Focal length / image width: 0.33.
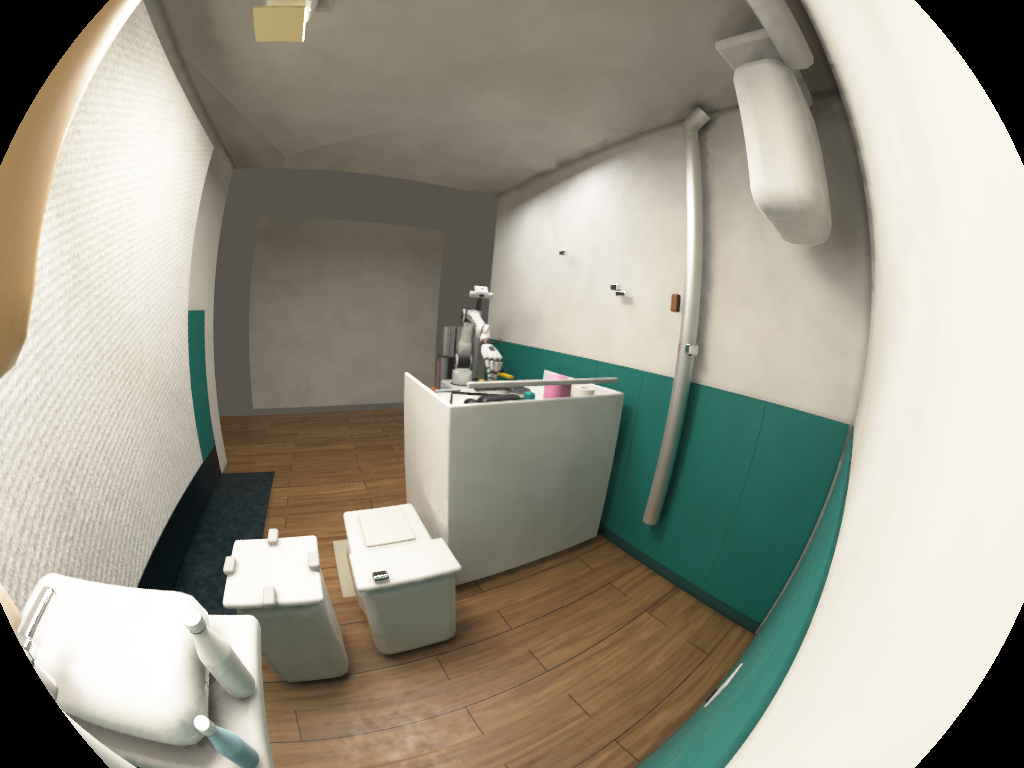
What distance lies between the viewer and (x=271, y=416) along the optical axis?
3504 millimetres

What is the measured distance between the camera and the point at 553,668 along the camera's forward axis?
3.356 ft

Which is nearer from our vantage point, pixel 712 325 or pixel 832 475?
pixel 832 475

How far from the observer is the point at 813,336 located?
958 millimetres

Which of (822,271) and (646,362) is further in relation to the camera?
(646,362)

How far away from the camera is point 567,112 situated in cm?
147.2

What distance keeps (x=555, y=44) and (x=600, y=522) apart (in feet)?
8.746

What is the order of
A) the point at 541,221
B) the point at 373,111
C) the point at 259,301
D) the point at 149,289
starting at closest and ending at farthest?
1. the point at 149,289
2. the point at 373,111
3. the point at 541,221
4. the point at 259,301

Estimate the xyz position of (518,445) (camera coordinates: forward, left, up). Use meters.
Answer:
(1.444, -0.028, -0.268)

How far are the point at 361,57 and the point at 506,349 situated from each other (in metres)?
2.501

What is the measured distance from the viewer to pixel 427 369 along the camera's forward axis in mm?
4945

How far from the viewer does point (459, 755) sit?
1.969ft

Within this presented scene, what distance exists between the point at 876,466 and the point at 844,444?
1183 mm

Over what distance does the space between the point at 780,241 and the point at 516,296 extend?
213.8cm

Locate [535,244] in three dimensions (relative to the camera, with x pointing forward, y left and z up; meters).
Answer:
(2.573, -0.192, 1.138)

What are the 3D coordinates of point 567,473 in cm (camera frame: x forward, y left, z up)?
(164.9, -28.2, -45.5)

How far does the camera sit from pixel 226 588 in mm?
616

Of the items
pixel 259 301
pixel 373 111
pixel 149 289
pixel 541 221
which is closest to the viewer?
pixel 149 289

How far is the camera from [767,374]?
3.790ft

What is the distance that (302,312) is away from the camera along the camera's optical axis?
3.812 metres

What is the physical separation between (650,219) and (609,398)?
104.2cm

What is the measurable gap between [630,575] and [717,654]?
2.343 feet
